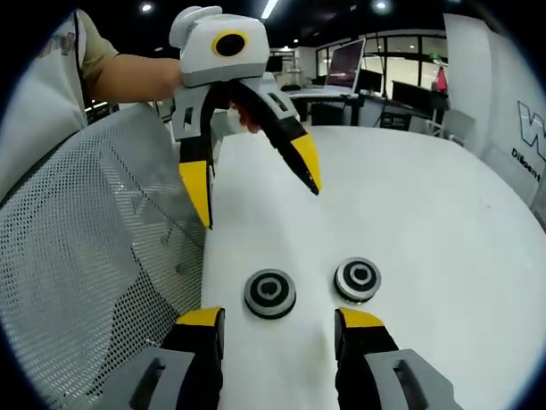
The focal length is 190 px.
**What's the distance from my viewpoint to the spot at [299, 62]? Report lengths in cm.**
About 369.3 centimetres.

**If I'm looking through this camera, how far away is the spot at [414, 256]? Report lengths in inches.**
About 6.5 inches.

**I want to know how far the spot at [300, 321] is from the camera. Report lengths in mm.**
About 134 millimetres.

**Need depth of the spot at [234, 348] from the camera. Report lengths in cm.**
About 11.7 centimetres.

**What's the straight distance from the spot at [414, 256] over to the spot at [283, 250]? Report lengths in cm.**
About 15.4 centimetres.

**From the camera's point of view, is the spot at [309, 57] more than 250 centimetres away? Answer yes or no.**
Yes.

